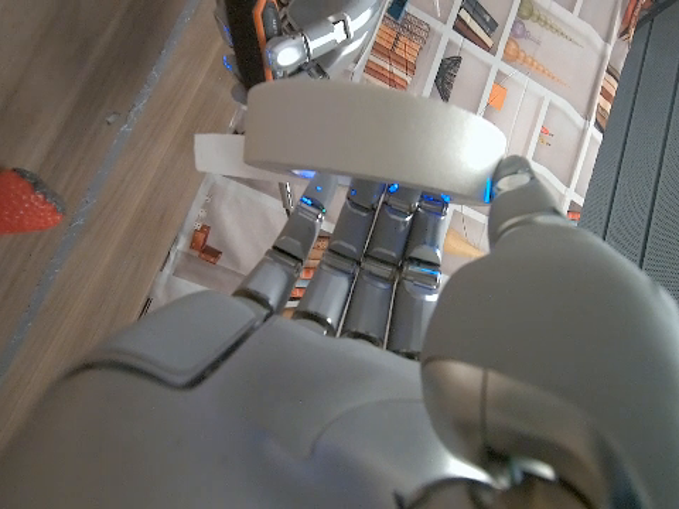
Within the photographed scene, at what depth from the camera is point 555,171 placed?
75.5cm

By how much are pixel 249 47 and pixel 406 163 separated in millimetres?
205

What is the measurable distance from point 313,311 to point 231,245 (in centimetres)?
55.3

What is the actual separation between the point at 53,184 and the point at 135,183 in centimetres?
11.9

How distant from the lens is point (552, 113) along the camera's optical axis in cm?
76.1

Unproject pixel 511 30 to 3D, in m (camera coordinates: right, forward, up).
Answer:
(0.432, 0.755, 0.517)

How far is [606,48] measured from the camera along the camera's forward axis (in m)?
0.795

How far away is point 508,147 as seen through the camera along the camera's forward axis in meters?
0.737

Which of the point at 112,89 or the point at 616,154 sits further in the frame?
the point at 616,154

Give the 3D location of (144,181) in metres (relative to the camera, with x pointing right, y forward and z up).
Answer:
(-0.246, 0.443, 0.086)

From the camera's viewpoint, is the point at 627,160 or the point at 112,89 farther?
the point at 627,160

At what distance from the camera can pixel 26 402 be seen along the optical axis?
391mm

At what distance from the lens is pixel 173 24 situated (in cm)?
37.6

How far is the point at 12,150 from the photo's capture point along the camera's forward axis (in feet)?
0.857

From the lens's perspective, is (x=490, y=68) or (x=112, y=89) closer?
(x=112, y=89)

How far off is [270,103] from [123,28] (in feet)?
0.985

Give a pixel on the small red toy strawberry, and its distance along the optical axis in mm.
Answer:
[14,202], 246 mm

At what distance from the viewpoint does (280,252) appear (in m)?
0.125
